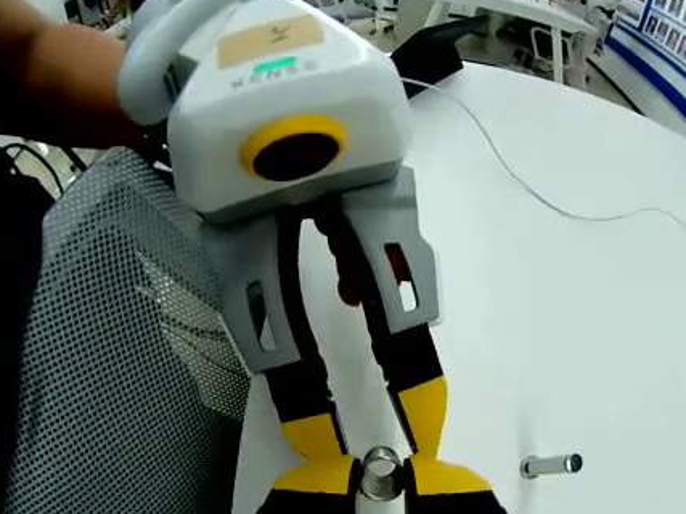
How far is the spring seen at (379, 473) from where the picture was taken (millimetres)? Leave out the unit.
102

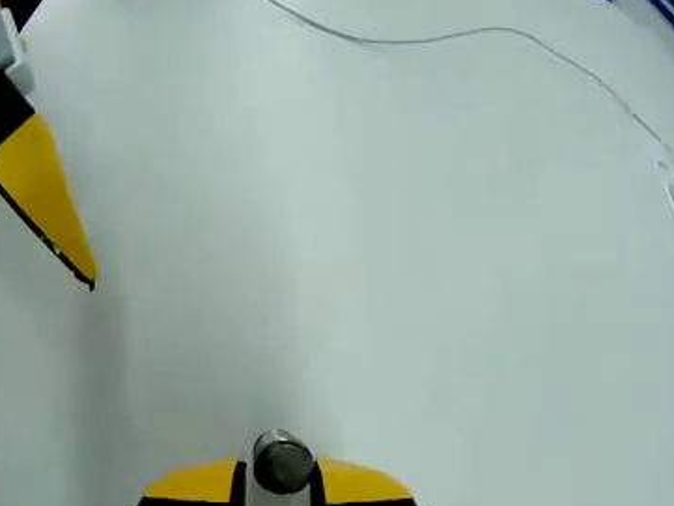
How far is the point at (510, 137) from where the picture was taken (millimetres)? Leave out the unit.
242

